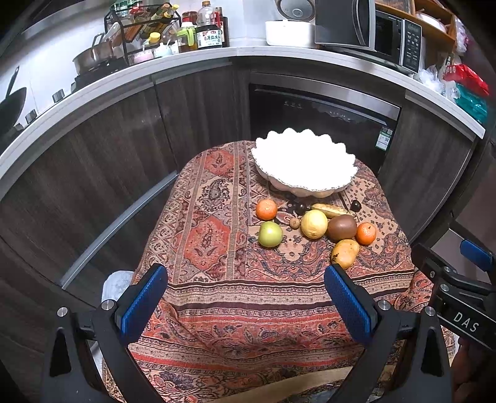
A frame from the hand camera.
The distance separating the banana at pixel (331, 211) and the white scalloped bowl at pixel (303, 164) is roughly 20 centimeters.
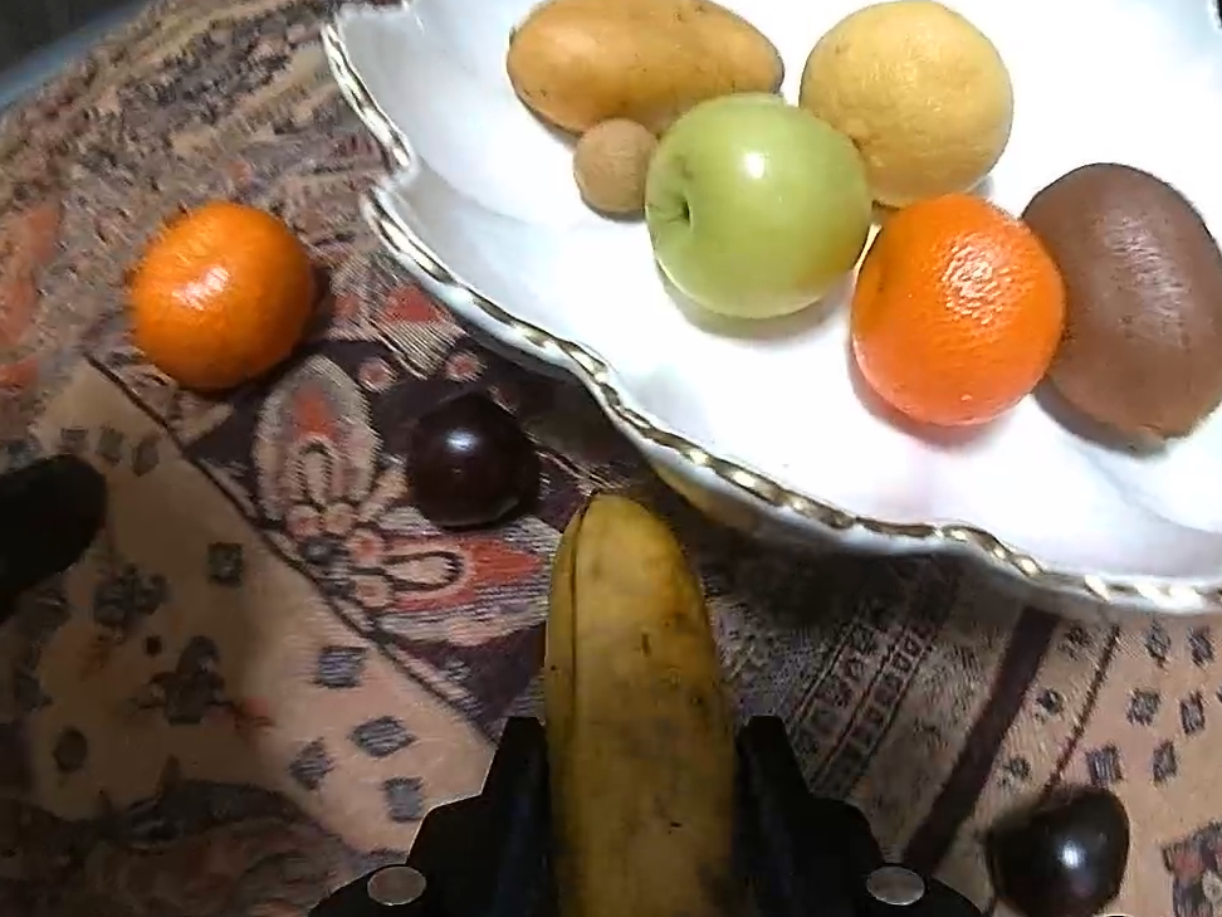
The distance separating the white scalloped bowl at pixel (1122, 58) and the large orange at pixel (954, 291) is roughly 17 centimeters.
